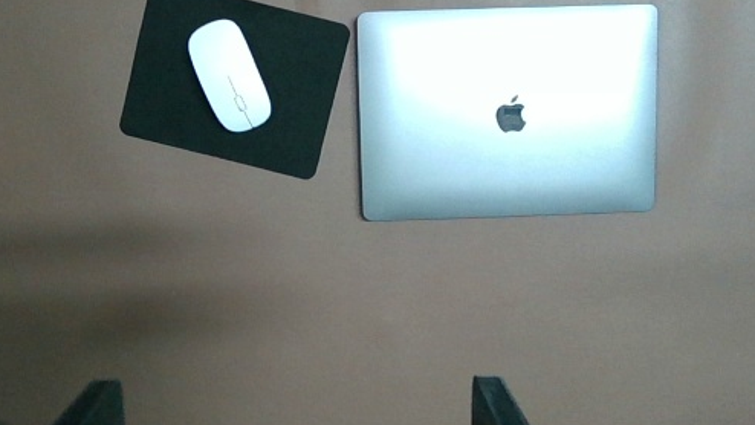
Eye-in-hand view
Before I do anything, I need to know how wide the silver-grey laptop at (x=505, y=110) is. Report lengths in cm. Leave out the unit.
=> 20.9
How long is the silver-grey laptop at (x=505, y=110) from one end to the other? Report lengths in cm. Leave out the unit.
=> 30.1
From where this photo was taken, how far away is the silver-grey laptop at (x=505, y=110)? Report lengths in cm. Leave out the unit.
=> 60.0
